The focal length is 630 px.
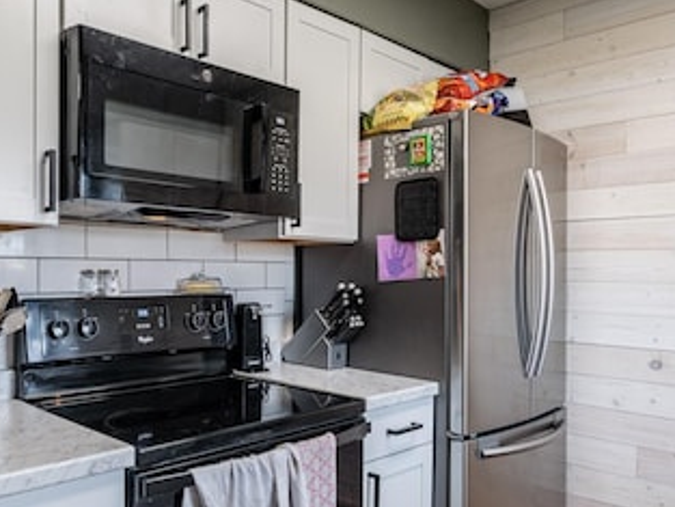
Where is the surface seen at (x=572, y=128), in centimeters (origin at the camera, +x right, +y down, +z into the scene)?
(91, -50, 277)

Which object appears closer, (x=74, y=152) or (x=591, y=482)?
(x=74, y=152)

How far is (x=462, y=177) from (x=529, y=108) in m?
1.02

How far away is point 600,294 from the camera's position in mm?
2645

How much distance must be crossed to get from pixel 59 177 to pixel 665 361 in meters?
2.18

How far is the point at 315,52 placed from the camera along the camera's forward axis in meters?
2.16

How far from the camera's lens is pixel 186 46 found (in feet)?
5.64

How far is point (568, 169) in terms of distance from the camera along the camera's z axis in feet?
9.06

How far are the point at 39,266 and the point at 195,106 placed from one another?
0.63m

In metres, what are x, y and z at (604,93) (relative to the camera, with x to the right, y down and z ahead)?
(1.00, -0.61, 2.69)

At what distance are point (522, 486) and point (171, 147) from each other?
166cm

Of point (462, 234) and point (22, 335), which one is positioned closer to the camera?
point (22, 335)

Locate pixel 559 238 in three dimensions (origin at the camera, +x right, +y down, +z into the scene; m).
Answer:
(0.82, -0.05, 2.61)

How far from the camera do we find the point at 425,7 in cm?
267

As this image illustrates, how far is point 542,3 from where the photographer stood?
289 centimetres

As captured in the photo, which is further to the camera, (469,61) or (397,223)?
(469,61)

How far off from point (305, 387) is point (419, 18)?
1.56 metres

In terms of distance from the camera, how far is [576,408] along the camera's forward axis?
268 cm

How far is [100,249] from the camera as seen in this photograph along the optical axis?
184 cm

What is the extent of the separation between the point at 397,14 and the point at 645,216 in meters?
1.19

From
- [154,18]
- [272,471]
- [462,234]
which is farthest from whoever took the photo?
[462,234]

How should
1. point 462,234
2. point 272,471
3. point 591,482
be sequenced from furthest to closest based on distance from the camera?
point 591,482
point 462,234
point 272,471

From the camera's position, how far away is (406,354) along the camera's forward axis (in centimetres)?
215
